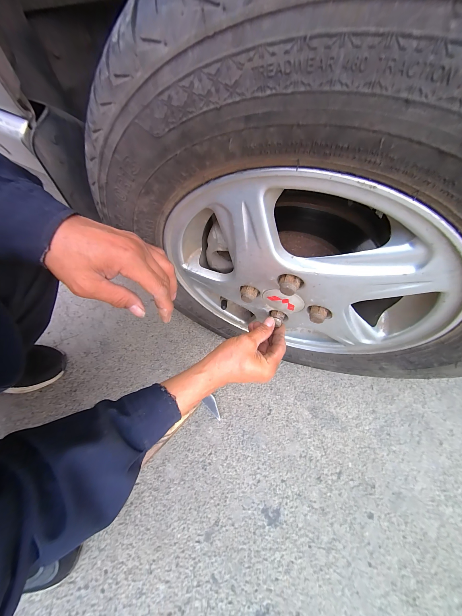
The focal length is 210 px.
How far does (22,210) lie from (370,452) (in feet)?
2.171

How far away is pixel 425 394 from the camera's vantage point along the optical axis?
48.3 centimetres

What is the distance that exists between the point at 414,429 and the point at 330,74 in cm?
62.5

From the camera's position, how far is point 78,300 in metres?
0.551

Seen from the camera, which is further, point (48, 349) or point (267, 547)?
point (48, 349)

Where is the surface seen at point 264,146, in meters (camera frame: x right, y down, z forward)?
(0.020, -0.099, 0.130)

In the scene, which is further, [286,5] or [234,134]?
[234,134]

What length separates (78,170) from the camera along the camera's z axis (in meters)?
0.296

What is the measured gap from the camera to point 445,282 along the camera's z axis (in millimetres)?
182

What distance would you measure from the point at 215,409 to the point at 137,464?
235 mm

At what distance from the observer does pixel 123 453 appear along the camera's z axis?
224mm

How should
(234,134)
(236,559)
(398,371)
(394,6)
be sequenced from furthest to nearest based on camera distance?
1. (236,559)
2. (398,371)
3. (234,134)
4. (394,6)

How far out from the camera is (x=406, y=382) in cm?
49.2

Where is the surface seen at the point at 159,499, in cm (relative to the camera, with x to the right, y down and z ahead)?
(-13.6, 36.4, 40.4)

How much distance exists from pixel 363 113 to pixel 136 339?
54.3 cm

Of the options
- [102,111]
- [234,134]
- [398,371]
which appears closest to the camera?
[234,134]

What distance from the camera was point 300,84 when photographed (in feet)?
0.320

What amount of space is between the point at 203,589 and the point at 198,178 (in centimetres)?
60.1

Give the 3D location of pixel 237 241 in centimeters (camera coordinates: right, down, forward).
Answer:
(0.7, -7.1, 22.6)

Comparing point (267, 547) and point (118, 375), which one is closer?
point (267, 547)

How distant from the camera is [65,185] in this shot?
287 millimetres

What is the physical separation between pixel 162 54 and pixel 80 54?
32.9 centimetres

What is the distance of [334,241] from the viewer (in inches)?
9.80
